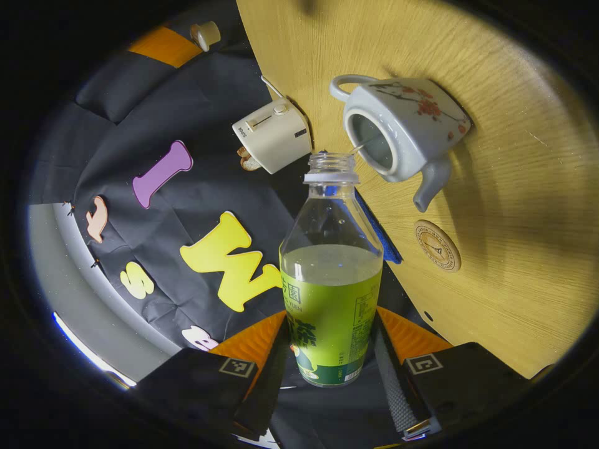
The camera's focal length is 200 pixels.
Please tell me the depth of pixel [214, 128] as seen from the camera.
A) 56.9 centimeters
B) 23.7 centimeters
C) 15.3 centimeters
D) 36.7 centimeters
A)
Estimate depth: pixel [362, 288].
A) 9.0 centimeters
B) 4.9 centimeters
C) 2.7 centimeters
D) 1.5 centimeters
A)
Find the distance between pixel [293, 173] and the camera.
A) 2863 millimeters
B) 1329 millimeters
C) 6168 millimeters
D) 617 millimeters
D)
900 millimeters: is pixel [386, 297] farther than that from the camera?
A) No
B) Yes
A)
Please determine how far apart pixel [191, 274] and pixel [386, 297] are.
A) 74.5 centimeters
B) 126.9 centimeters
A)
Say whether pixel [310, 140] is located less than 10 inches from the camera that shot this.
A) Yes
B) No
B)
